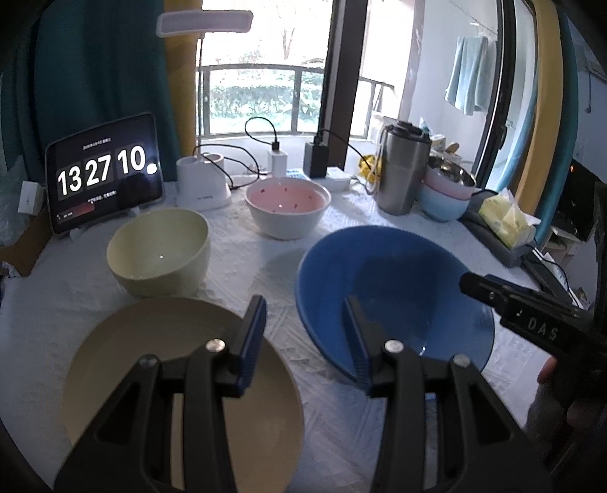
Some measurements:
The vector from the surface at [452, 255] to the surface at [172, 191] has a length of 47.0 centimetres.
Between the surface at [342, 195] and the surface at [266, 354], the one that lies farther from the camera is the surface at [342, 195].
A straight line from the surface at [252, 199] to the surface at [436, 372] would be 30.9 centimetres long.
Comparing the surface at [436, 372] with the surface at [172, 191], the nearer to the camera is the surface at [436, 372].
